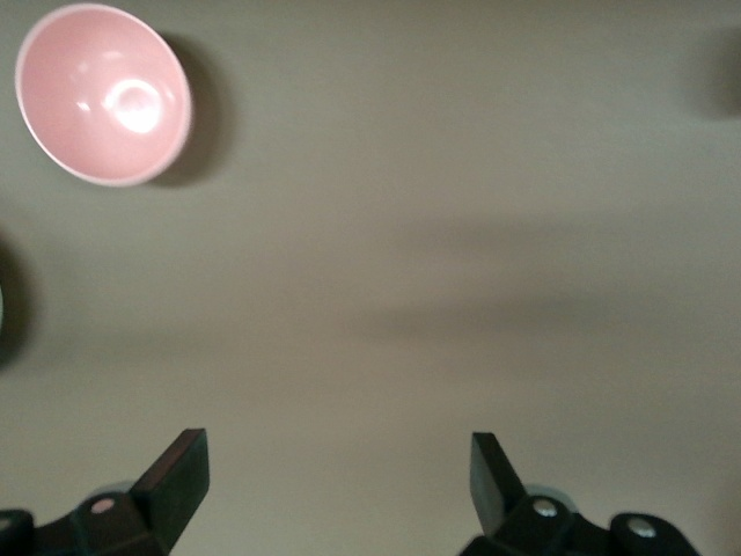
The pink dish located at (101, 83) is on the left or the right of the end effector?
left
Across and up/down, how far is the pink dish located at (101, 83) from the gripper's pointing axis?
left: 23.0 centimeters, then up: 20.6 centimeters
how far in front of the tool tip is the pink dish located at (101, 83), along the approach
26.0 centimeters
